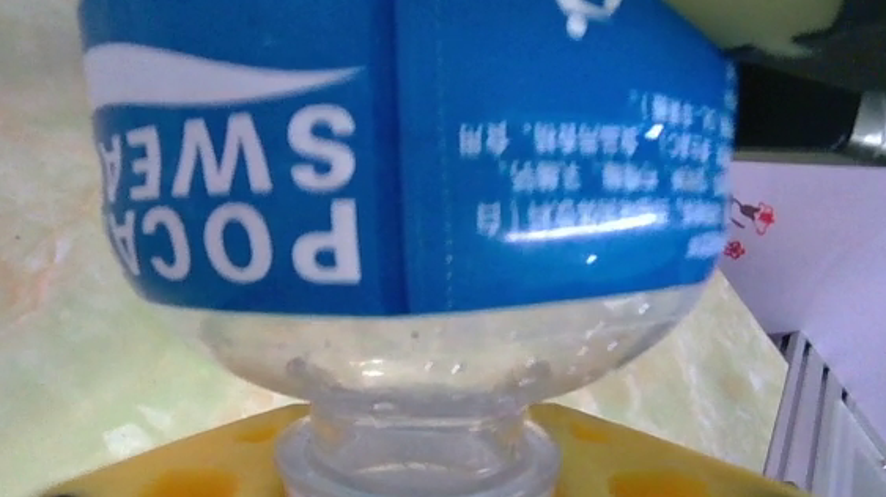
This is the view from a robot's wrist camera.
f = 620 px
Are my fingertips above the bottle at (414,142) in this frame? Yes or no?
no
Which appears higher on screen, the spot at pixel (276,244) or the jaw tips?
the spot at pixel (276,244)
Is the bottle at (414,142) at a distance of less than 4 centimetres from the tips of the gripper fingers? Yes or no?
no
